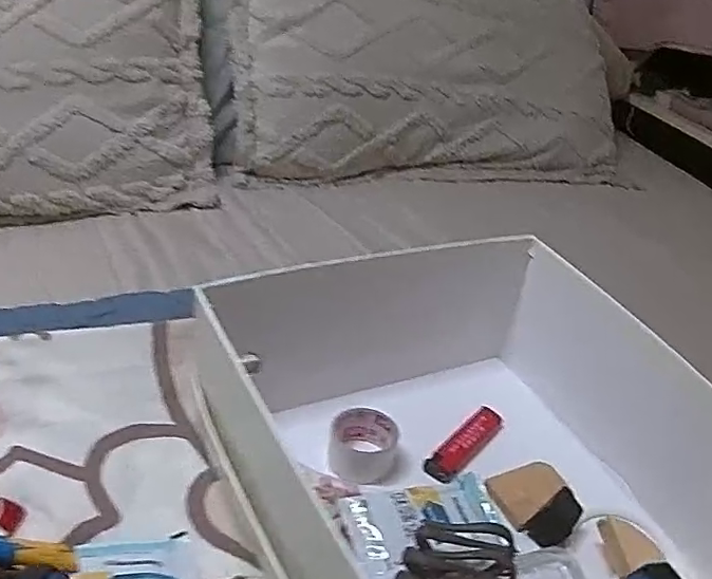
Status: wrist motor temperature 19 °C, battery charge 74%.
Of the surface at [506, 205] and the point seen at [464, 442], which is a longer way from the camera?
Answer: The surface at [506, 205].
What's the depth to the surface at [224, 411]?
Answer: About 34.6 cm.
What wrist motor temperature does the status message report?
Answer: The reported wrist motor temperature is 19 °C.
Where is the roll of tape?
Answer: The roll of tape is inside the open white box.
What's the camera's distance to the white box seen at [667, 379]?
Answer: About 37.8 cm.
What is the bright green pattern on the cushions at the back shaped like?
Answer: The pattern isn't green; it's pale beige.
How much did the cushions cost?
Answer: The photo can't tell us what the cushions cost.
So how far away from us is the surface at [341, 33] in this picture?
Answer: About 77.2 cm.
